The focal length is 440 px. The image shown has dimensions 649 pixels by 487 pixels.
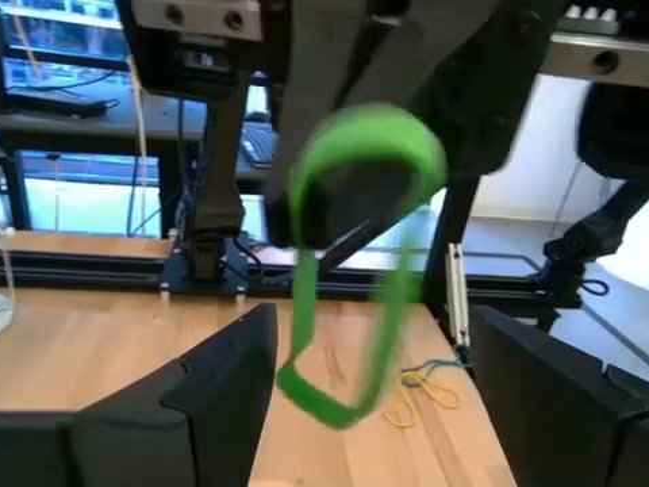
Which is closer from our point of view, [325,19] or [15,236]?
[325,19]

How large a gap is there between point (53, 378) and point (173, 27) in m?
0.463

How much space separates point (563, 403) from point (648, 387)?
1.2 cm

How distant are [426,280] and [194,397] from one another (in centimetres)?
67.6

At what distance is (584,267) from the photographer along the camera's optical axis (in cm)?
73.3

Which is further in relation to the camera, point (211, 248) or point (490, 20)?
point (211, 248)

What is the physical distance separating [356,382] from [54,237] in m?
0.553

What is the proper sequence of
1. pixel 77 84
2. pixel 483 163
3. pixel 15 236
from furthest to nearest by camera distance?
pixel 77 84 → pixel 15 236 → pixel 483 163

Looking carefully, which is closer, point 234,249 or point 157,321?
point 157,321

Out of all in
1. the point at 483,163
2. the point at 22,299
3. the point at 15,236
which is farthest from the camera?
the point at 15,236

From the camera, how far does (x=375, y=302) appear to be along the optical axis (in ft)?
2.302

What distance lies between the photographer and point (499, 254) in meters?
2.924

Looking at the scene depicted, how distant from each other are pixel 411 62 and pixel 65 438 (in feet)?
0.281

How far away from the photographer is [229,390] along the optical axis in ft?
0.232

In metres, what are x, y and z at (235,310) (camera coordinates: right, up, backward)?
(-0.128, -0.097, -0.629)

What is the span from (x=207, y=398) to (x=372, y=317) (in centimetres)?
61.4

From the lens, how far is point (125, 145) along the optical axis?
0.909 m

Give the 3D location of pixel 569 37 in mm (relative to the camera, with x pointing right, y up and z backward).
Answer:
(63, 53, -112)

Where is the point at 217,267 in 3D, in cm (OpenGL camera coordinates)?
(-16.1, -3.6, -65.4)

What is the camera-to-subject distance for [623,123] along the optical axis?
0.131 meters

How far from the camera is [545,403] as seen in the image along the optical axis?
7.4cm

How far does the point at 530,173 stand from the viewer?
10.973ft

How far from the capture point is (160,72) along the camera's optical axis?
152 millimetres
